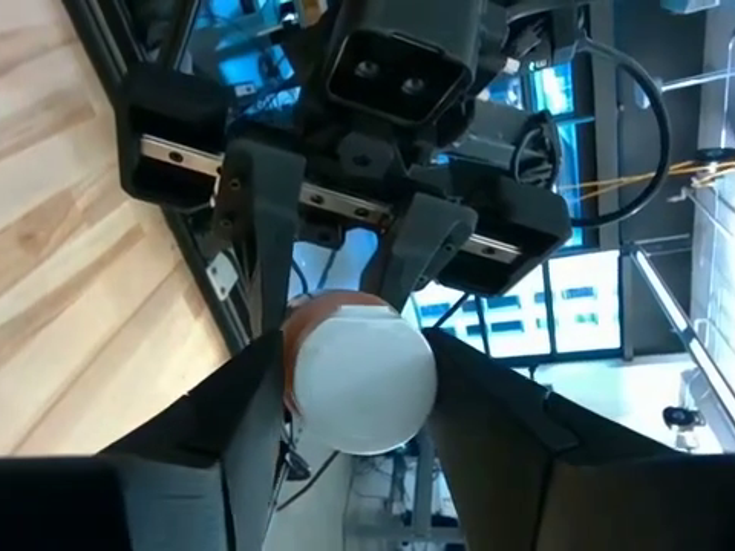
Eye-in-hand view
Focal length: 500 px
Euclidean distance, fingertips → the white cap seen at column 366, row 361 in centimeters?
1.6
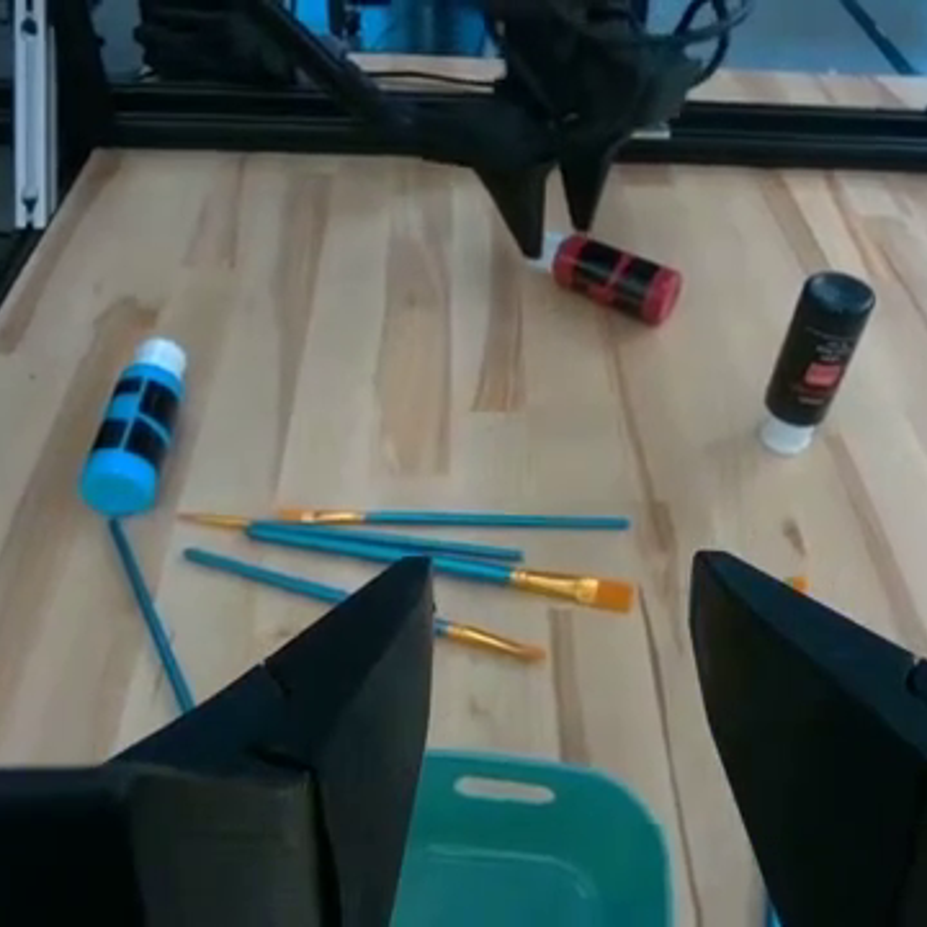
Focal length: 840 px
Euclidean distance, fingertips → the white cap seen at column 789, row 436 in centimeters?
36.9
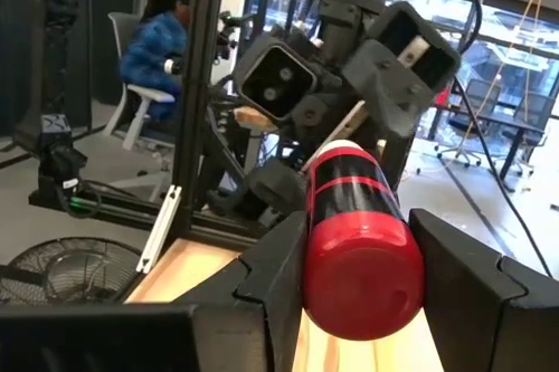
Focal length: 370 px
Euclidean distance, fingertips → the red tube seen at column 363, row 277 in centimeters?
2.3
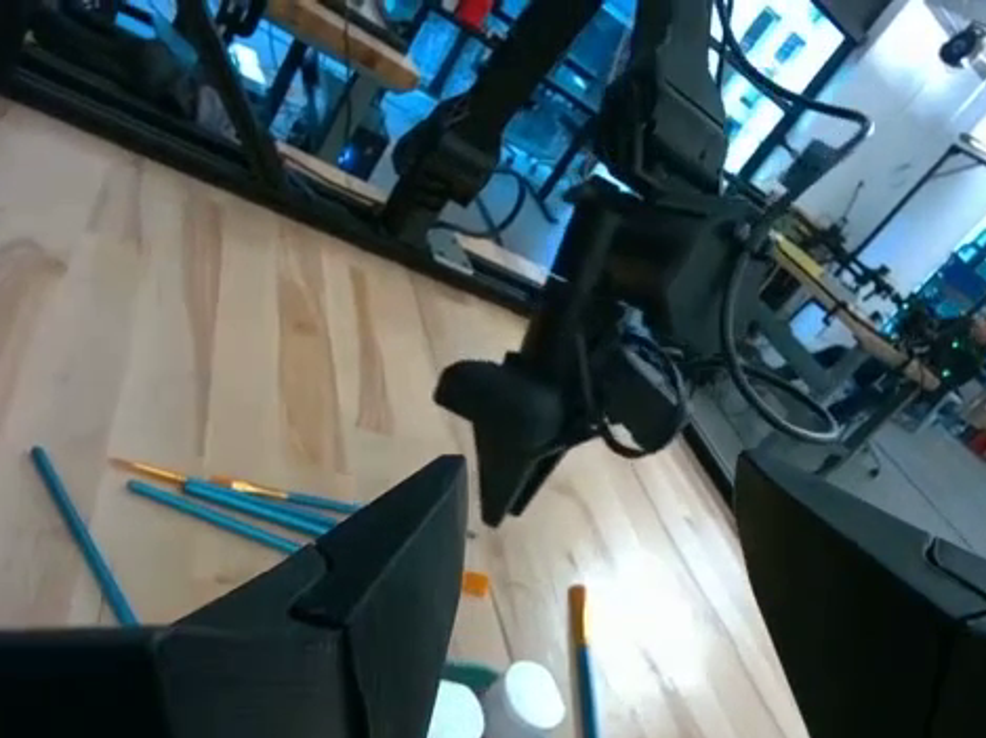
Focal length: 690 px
Euclidean distance, fingertips → the blue handle seen at column 53, row 482 in centimeters?
31.4
